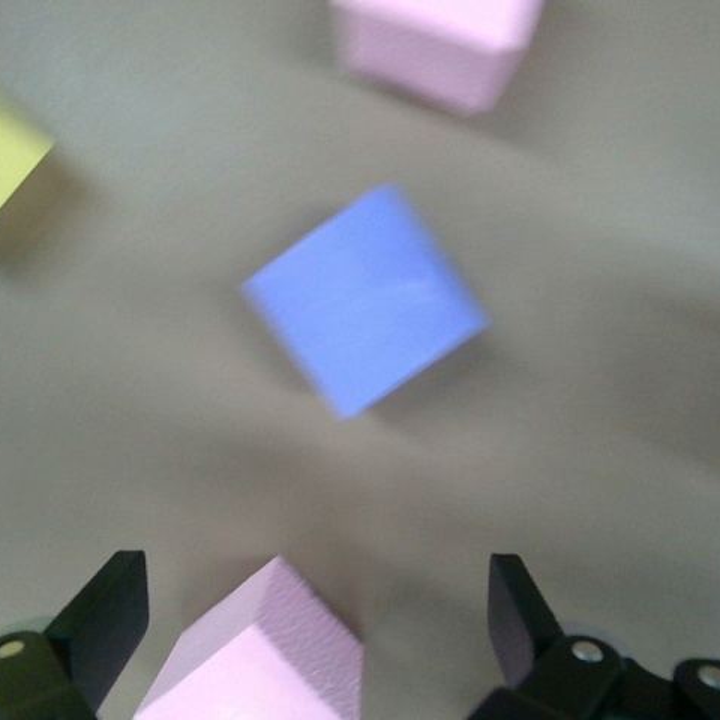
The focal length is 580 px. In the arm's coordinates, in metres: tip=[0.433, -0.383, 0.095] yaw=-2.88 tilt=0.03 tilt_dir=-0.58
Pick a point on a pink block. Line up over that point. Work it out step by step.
Pink block: at (263, 650)
Where the gripper would land: (336, 487)
Gap right in the image: about -0.025 m
Gap up in the image: about -0.044 m
Image right, in the arm's axes = (cos(yaw), sin(yaw)) = (cos(-2.88), sin(-2.88)) = (-0.966, -0.259)
Image up, in the arm's axes = (-sin(yaw), cos(yaw)) = (0.259, -0.966)
Move = gap right * image right + gap up * image up = -0.025 * (-0.966, -0.259) + (-0.044) * (0.259, -0.966) = (0.013, 0.049) m
New position = tip + move = (0.433, -0.383) + (0.013, 0.049) = (0.446, -0.334) m
Distance to move = sqrt(0.013^2 + 0.049^2) = 0.051 m
Already lined up (within 0.02 m)? 0.051 >= 0.02, so no
